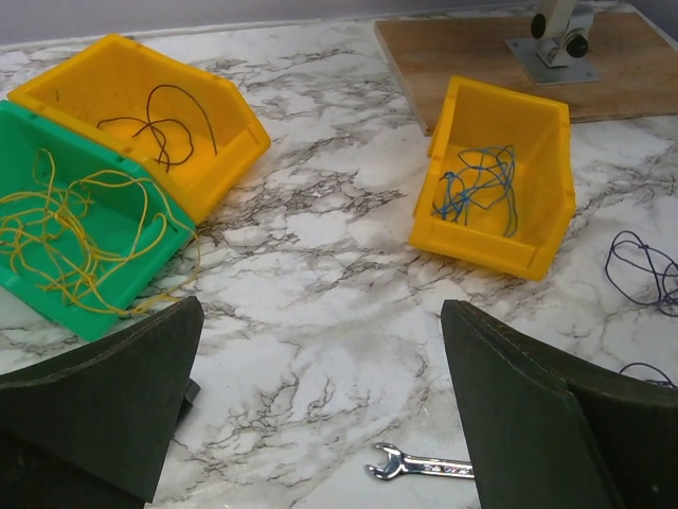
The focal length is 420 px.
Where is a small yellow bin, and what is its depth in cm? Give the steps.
Location: (107, 82)
Edges: (71, 58), (244, 173)
Span in the image = sqrt((244 - 71)^2 + (173 - 58)^2) = 208 px
Physical span: about 18.5 cm
Distance = focal length * physical span / span in the image = 420 * 18.5 / 208 = 37.4 cm
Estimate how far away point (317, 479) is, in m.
0.284
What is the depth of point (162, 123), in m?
0.440
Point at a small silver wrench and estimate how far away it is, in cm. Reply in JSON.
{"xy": [400, 463], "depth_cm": 29.2}
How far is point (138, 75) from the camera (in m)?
0.410
